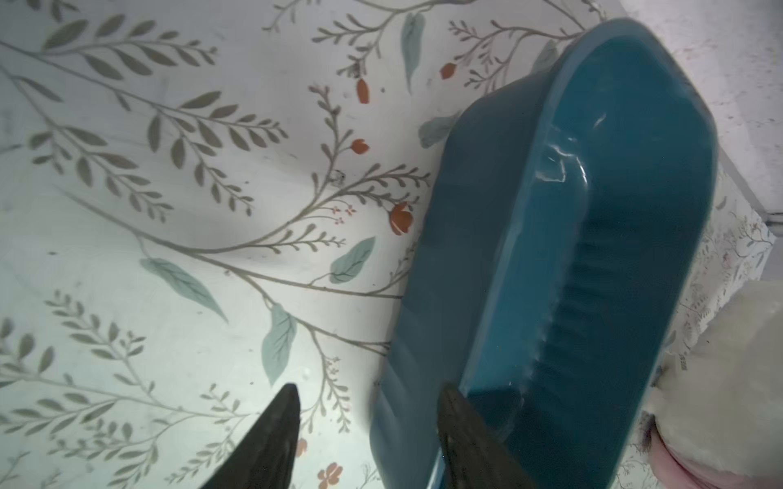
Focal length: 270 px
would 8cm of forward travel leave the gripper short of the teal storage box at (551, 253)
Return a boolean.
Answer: true
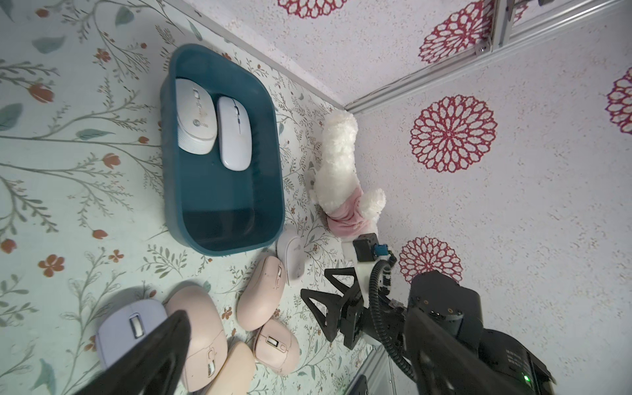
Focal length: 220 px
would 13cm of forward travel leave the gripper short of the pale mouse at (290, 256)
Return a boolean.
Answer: true
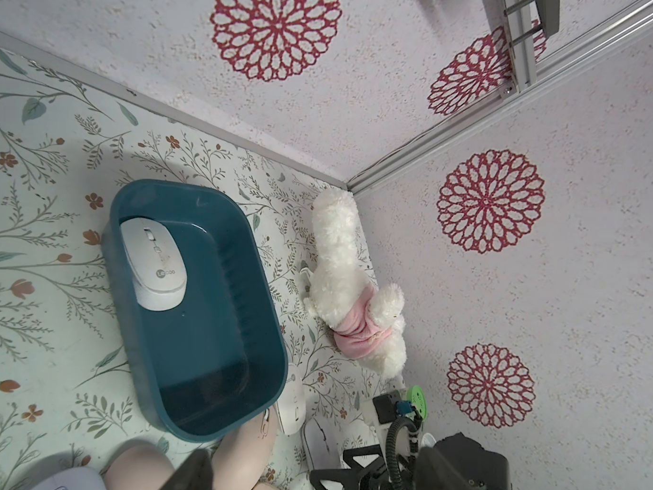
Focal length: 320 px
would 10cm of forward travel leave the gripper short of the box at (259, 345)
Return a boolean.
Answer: true
